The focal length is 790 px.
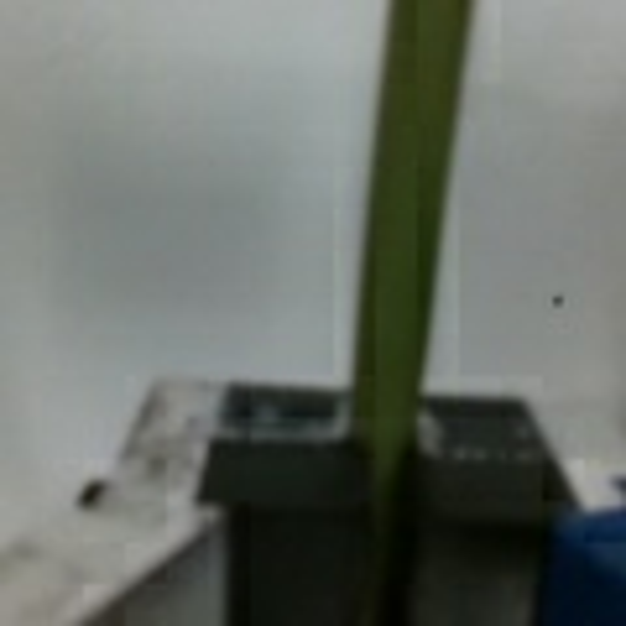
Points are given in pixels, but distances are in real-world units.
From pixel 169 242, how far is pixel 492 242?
0.10m

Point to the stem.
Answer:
(404, 263)

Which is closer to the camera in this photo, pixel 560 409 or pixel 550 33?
pixel 550 33

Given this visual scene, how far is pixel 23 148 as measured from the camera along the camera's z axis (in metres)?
0.22

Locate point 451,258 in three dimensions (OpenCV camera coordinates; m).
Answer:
(0.036, -0.025, 0.250)

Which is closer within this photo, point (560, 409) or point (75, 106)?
point (75, 106)

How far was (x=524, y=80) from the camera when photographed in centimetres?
23.3

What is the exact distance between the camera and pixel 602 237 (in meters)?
0.26

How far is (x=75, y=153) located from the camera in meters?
0.22

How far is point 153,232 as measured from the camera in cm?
23.5

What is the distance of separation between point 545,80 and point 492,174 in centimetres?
3.0

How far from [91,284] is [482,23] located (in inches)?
5.38

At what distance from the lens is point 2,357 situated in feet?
0.80

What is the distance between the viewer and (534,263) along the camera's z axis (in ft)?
0.84

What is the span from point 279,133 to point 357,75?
2.7 cm

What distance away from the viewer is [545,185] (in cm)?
24.6

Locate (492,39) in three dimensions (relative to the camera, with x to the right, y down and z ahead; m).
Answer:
(0.044, -0.085, 0.227)
